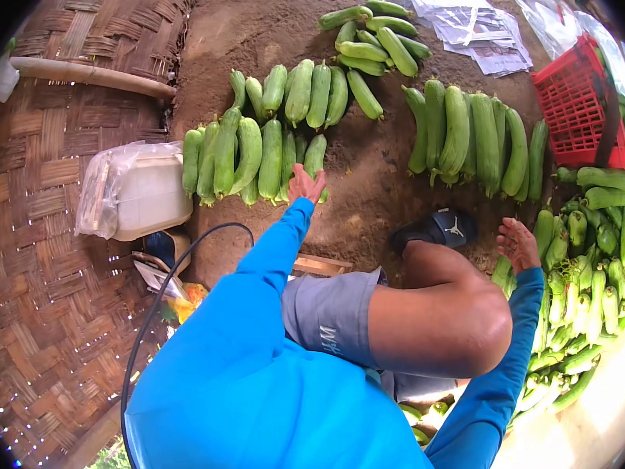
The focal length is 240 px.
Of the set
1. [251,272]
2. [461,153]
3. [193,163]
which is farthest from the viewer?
[193,163]

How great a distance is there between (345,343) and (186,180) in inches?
27.60

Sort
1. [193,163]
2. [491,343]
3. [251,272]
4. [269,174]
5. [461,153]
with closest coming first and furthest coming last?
1. [491,343]
2. [251,272]
3. [461,153]
4. [269,174]
5. [193,163]

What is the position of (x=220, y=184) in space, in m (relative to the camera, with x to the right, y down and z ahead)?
(-0.220, -0.121, 0.539)

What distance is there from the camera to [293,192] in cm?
57.1

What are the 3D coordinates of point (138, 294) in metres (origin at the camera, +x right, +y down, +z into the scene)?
(-0.835, 0.277, 0.897)

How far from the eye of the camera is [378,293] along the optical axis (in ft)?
1.001

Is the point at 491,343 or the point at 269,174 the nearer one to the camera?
the point at 491,343

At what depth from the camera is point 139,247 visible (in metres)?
0.891

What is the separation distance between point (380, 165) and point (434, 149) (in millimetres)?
172

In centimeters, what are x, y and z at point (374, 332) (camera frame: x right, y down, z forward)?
(7.3, 11.5, 26.0)

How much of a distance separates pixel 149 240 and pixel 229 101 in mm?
675

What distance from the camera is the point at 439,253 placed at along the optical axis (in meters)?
0.311

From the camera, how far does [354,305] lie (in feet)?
1.003

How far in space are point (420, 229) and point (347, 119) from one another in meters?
0.371

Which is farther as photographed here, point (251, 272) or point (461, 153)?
point (461, 153)

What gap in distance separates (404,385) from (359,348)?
21.0 cm

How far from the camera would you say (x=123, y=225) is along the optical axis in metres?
0.573

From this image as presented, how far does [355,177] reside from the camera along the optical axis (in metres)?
0.668

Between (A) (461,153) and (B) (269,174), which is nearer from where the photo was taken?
(A) (461,153)

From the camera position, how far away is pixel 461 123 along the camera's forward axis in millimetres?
427

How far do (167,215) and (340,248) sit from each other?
23.92 inches

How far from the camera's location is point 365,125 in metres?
0.625
